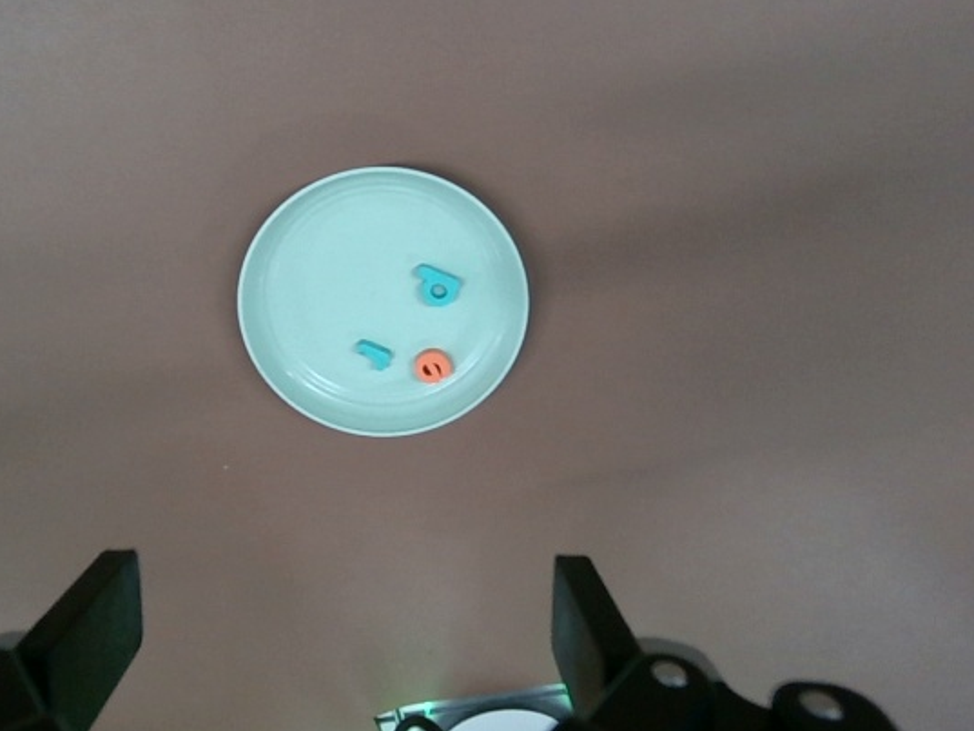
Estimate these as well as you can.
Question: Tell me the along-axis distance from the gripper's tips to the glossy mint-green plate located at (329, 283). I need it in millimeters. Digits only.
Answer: 338

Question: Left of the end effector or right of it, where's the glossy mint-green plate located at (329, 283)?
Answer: left

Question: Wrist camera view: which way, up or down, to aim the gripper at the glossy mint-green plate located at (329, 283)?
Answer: up

